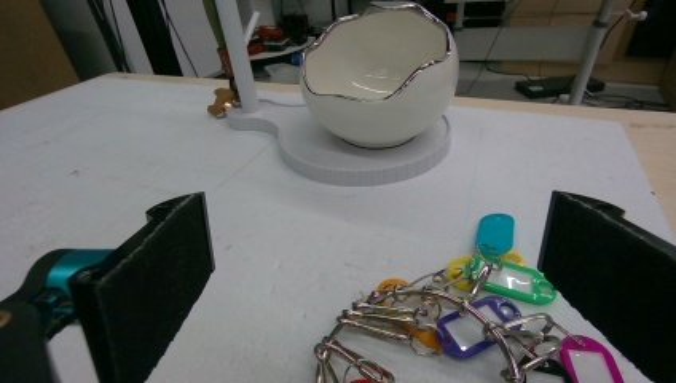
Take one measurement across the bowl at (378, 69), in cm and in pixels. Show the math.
Physical size ≈ 12.8 cm
Edges: (328, 128), (438, 19)
Size in the image = √((438 - 328)² + (128 - 19)²) = 155 px
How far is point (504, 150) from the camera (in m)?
0.31
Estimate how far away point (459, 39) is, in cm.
165.7
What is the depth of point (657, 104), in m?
1.75
